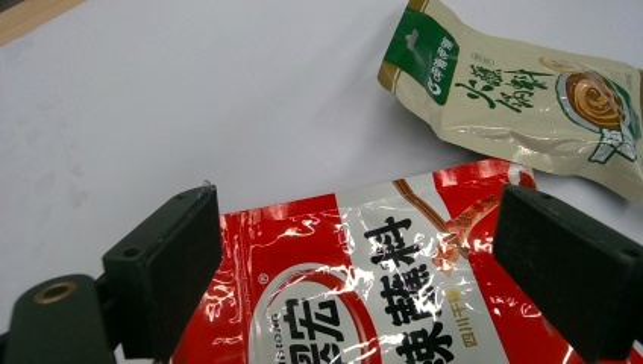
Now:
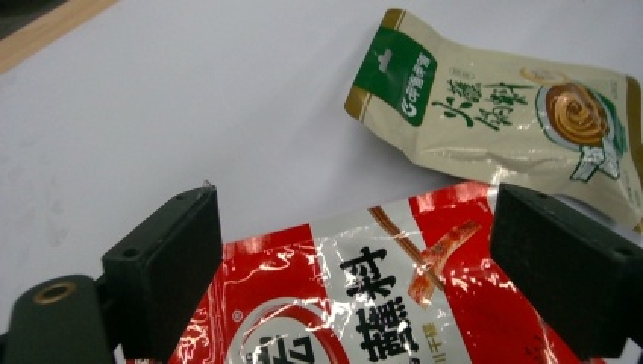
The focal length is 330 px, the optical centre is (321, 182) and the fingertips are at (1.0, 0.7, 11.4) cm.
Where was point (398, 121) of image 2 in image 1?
[425, 97]
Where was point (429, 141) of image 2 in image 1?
[454, 119]
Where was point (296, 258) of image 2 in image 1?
[321, 226]
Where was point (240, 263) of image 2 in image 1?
[266, 228]
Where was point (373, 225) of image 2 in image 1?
[398, 197]
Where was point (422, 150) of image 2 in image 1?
[447, 127]
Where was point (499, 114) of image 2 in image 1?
[520, 98]
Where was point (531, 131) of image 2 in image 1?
[552, 113]
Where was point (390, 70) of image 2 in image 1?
[417, 49]
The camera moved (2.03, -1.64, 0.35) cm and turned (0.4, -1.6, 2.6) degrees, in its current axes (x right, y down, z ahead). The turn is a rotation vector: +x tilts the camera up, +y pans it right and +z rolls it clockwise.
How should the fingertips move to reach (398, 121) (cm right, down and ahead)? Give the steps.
Same point in image 1: (425, 97)
Lens distortion: small
Without the rotation = (425, 97) rotated by (-0.4, 1.6, -2.6) degrees = (431, 94)
Shift in x = 431 - 398 = 33 px
Pixels from centre = 431 - 321 = 110 px
Depth = (focal length * move right - pixels from centre * move ahead) / shift = (330 * 2.03 - 110 * 0.35) / 33 = (669.9 - 38.5) / 33 = 631.4 / 33 = 19.1 cm
Right of the camera = (x - centre x) * depth / focal length = (398 - 321) * 19.1 / 330 = 4.5 cm
Down from the camera = (y - centre y) * depth / focal length = (121 - 182) * 19.1 / 330 = -3.5 cm
Offset = (right, down, depth) - fingertips = (4.5, -3.5, 19.1) - (1.0, 0.7, 11.4) = (3.5, -4.2, 7.7) cm
If I closed now, would that point be between the fingertips? no
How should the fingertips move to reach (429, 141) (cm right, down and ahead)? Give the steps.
Same point in image 1: (454, 119)
Lens distortion: small
Without the rotation = (454, 119) rotated by (-0.4, 1.6, -2.6) degrees = (462, 114)
Shift in x = 462 - 429 = 33 px
Pixels from centre = 462 - 321 = 141 px
Depth = (focal length * move right - pixels from centre * move ahead) / shift = (330 * 2.03 - 141 * 0.35) / 33 = (669.9 - 49.35) / 33 = 620.55 / 33 = 18.8 cm
Right of the camera = (x - centre x) * depth / focal length = (429 - 321) * 18.8 / 330 = 6.2 cm
Down from the camera = (y - centre y) * depth / focal length = (141 - 182) * 18.8 / 330 = -2.3 cm
Offset = (right, down, depth) - fingertips = (6.2, -2.3, 18.8) - (1.0, 0.7, 11.4) = (5.2, -3.0, 7.4) cm
If I closed now, would that point be between the fingertips? no
